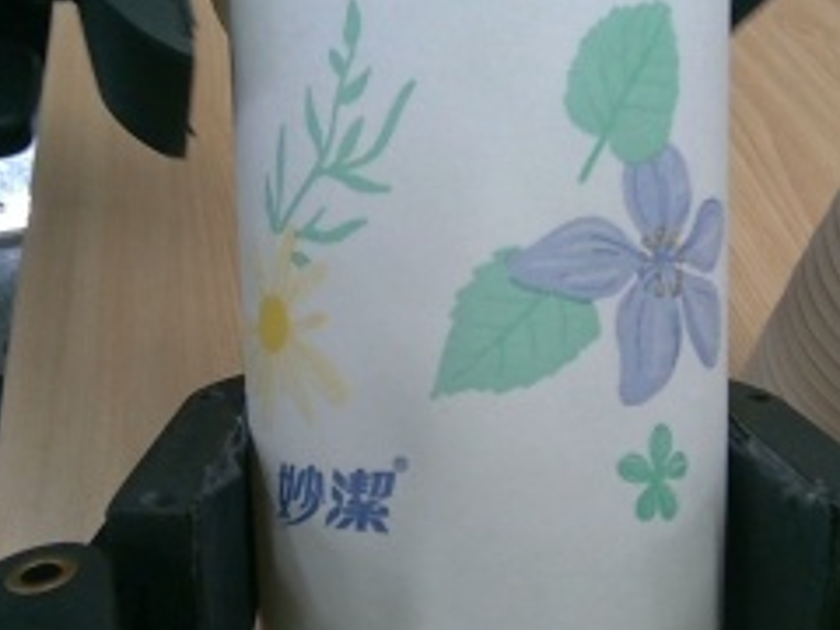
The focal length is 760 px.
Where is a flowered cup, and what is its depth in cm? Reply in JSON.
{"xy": [484, 106], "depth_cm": 6.5}
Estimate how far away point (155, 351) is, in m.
0.275
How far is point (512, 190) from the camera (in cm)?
6.7
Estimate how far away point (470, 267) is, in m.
0.068
